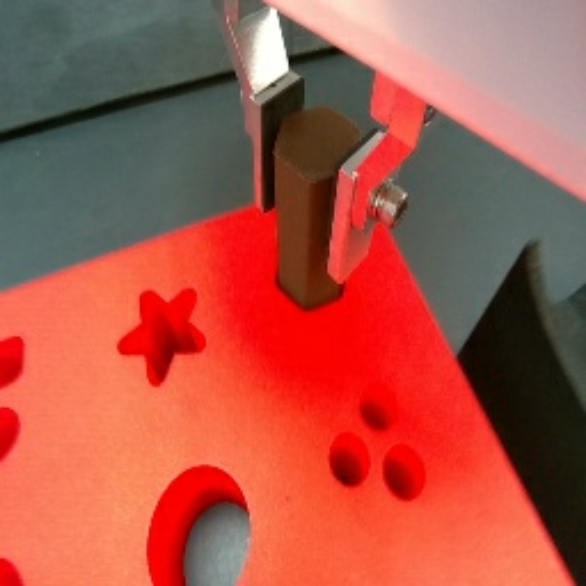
How far into the scene is the red block seen at x=138, y=458, counting from the camera?
=> 132 mm
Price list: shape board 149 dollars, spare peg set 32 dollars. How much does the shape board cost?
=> The shape board costs 149 dollars.
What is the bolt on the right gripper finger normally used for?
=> It is normally used to fasten parts together.
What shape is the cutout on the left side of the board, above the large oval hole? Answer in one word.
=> Star
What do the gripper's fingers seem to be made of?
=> They seem to be made of metal.
Measure the straight-line distance from the spot at x=502, y=362 to the spot at x=172, y=458.
=> 149 mm
